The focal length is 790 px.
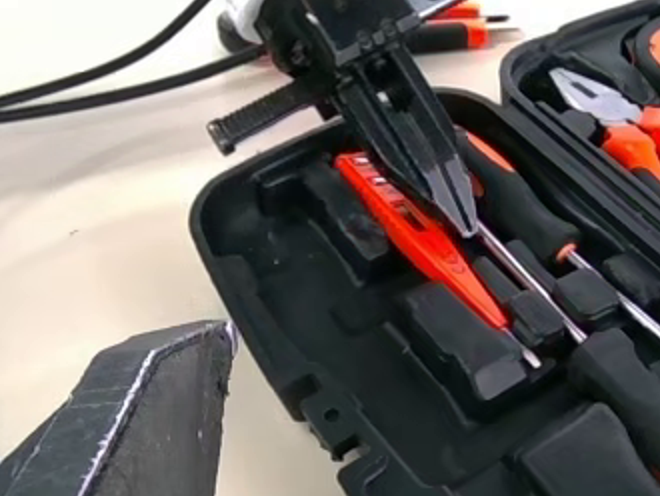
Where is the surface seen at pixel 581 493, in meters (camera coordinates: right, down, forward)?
(0.072, 0.070, 0.216)

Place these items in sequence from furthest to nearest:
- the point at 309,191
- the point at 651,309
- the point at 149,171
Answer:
the point at 149,171, the point at 309,191, the point at 651,309

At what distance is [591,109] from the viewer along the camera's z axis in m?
0.33

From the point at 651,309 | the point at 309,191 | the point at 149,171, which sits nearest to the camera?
the point at 651,309

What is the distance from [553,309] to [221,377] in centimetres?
18.5

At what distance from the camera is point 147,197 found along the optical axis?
0.36 m

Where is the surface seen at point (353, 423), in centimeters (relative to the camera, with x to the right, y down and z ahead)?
(0.7, 5.2, 23.3)

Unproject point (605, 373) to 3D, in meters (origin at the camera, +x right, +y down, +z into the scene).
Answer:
(0.087, 0.039, 0.240)

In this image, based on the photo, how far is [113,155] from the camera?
0.38 metres

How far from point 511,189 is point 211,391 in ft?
0.75

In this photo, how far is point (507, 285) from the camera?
0.28 metres

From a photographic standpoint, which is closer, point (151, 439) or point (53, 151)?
point (151, 439)

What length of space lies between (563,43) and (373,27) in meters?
0.13

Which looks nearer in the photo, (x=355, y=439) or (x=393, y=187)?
(x=355, y=439)

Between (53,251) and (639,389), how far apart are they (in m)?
0.24

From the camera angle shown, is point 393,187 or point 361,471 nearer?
point 361,471

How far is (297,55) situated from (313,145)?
42mm

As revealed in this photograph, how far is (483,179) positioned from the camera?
30.9 centimetres

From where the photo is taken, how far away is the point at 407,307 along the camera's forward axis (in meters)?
0.27

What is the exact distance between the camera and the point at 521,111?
33.3 cm

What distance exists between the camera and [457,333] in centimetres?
25.9

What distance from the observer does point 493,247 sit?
0.29 metres

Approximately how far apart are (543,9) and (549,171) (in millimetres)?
164
